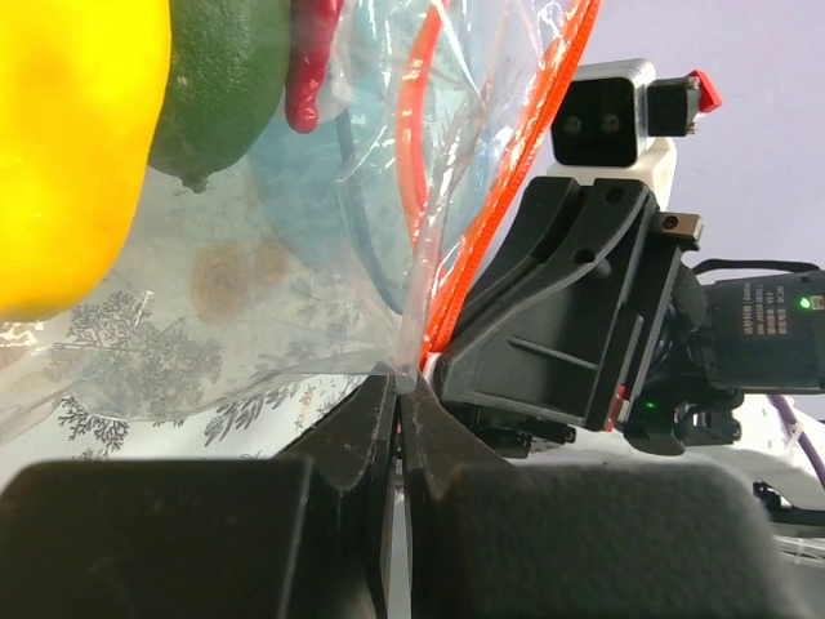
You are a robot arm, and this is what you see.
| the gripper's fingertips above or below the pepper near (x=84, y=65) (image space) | Below. |
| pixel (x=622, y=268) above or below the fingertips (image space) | Above. |
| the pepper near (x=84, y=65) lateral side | Left. |
